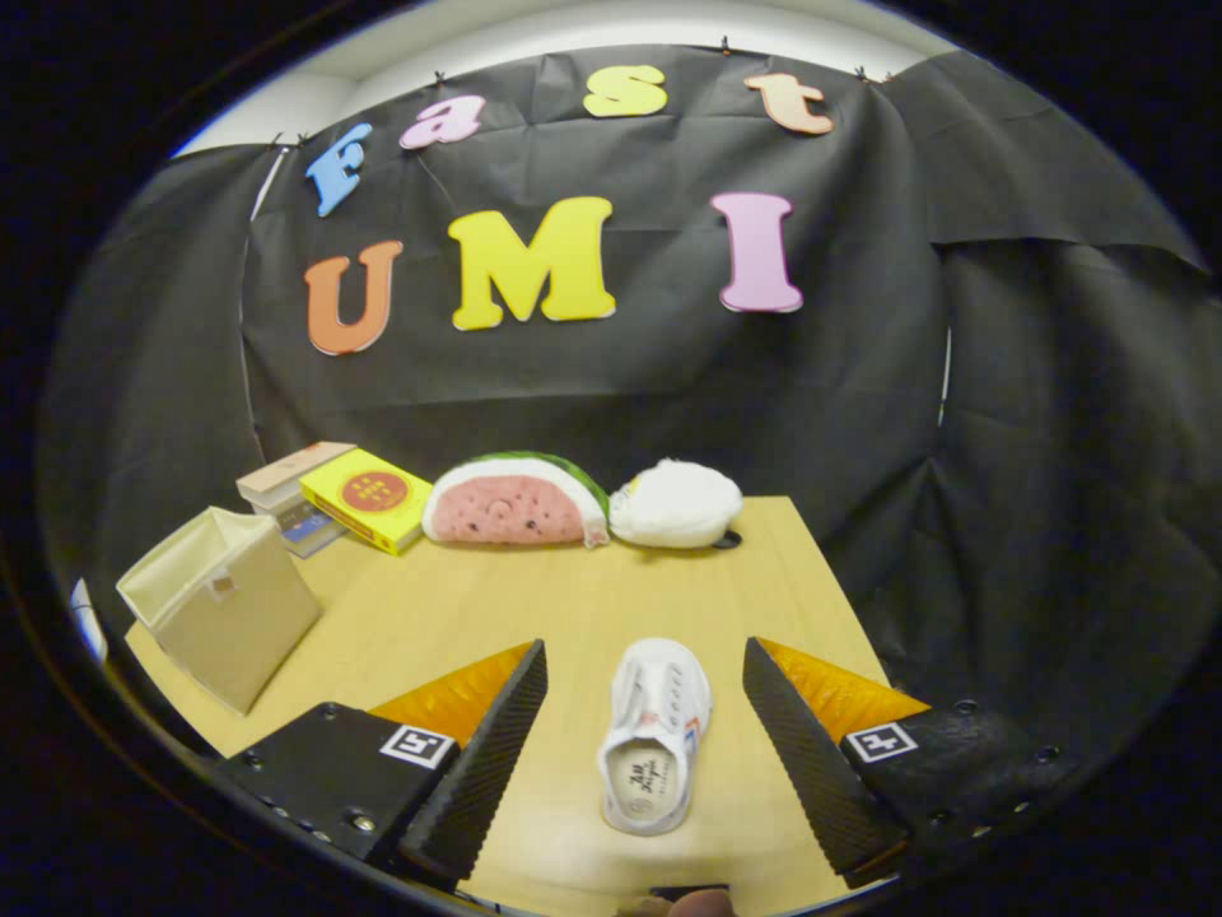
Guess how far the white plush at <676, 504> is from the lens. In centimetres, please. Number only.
56.3
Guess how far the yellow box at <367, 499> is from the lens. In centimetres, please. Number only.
58.3
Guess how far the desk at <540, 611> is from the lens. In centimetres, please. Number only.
45.8
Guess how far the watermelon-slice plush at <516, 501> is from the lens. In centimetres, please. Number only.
57.4
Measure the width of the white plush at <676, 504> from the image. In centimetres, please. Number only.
19.3
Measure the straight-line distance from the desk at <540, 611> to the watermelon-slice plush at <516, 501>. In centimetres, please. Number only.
19.6
